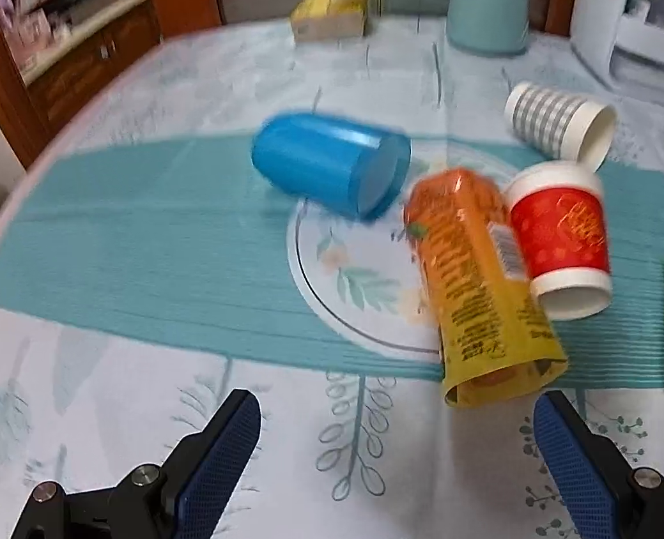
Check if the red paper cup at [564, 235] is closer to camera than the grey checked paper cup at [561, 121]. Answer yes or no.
yes
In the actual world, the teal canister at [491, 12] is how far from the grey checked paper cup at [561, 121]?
25.0 cm
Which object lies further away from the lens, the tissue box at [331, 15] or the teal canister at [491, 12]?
the tissue box
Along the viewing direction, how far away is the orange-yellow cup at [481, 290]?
16.9 cm
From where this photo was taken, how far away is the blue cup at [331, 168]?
24.5 cm
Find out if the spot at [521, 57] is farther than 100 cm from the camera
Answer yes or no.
no
